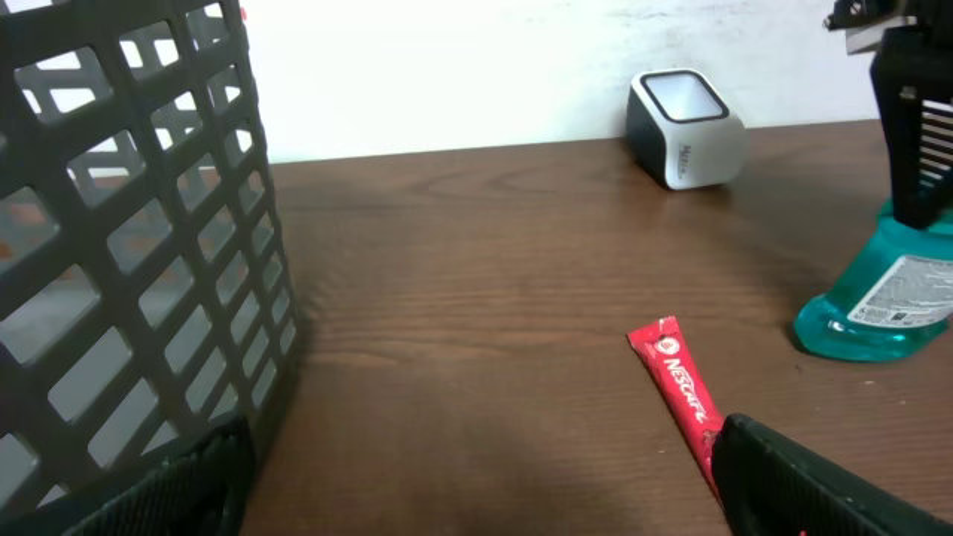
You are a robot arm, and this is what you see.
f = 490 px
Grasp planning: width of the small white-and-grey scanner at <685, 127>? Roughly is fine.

12 centimeters

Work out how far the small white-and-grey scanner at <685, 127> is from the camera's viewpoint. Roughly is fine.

45 centimeters

